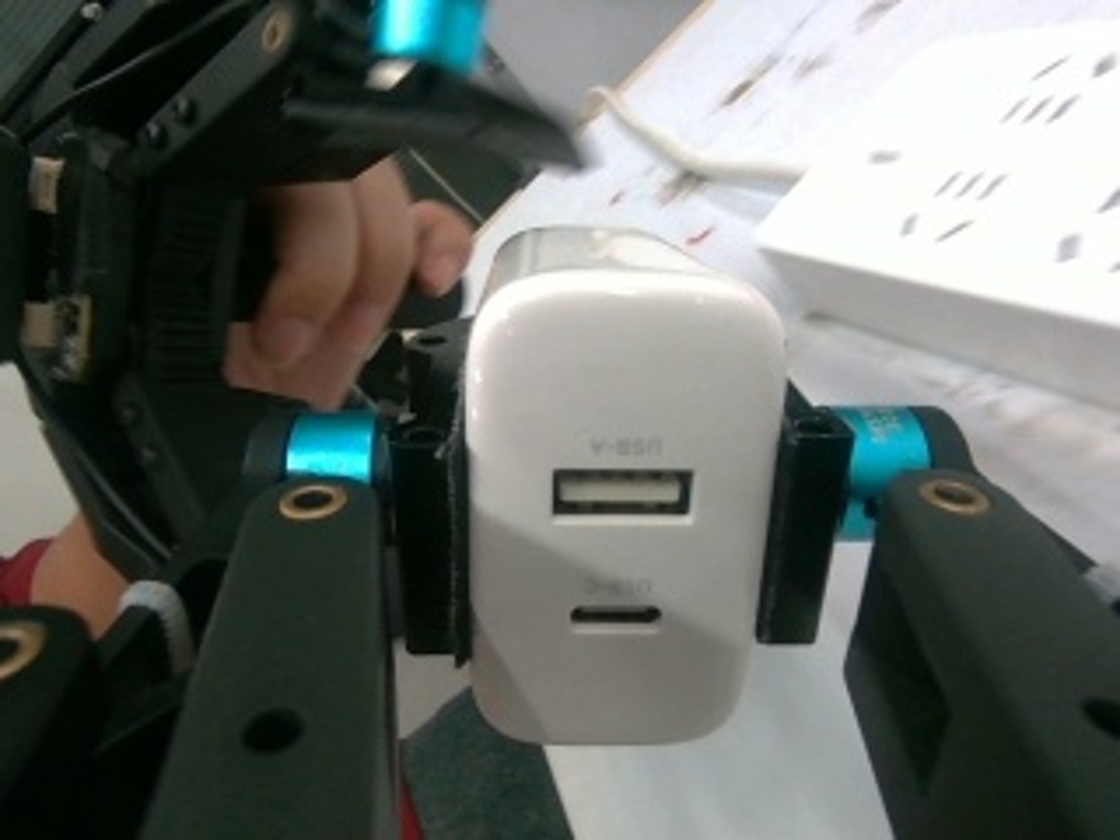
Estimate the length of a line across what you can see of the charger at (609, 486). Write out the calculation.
Actual size ≈ 3.4 cm
Endpoints: (470, 486), (771, 486)
Size in pixels = 771 - 470 = 301 px
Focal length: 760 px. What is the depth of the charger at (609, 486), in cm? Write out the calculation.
Distance = focal length · actual size / size in pixels = 760 · 3.4 / 301 = 8.6 cm
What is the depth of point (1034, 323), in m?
0.158
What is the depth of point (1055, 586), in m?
0.064
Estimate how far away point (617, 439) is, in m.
0.083
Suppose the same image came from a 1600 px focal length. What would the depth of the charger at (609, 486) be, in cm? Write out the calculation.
Distance = focal length · actual size / size in pixels = 1600 · 3.4 / 301 = 18.1 cm
